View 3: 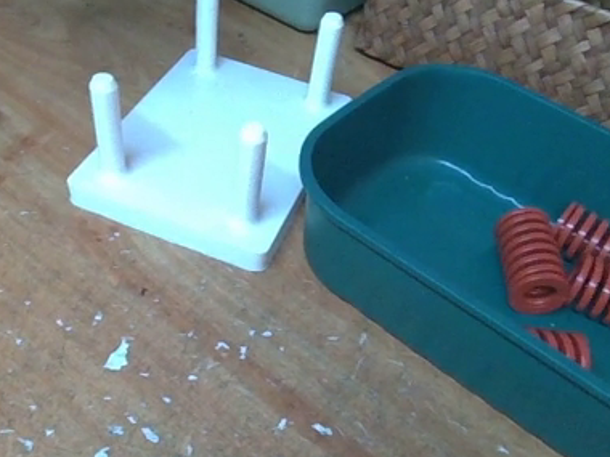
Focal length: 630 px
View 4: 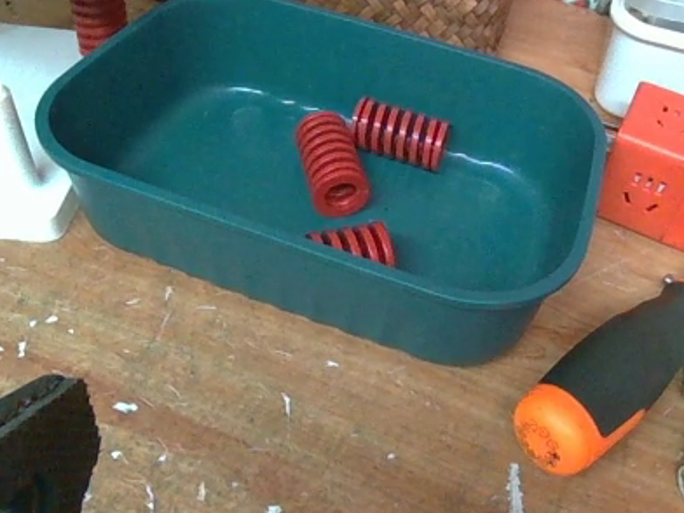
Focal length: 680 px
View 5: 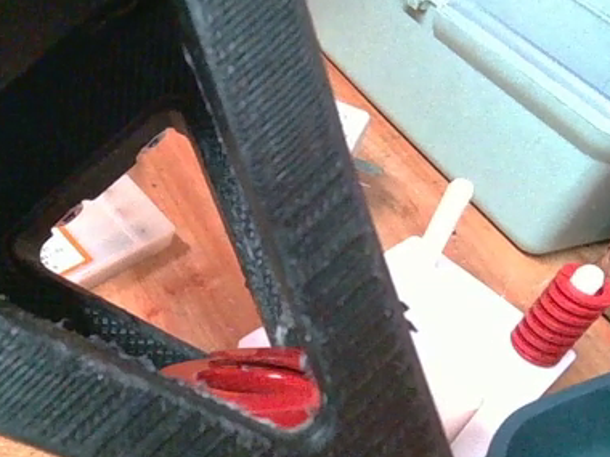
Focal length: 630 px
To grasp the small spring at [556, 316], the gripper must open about 0.028 m.
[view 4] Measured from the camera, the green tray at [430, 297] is 0.243 m away.
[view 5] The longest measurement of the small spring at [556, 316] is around 0.061 m.
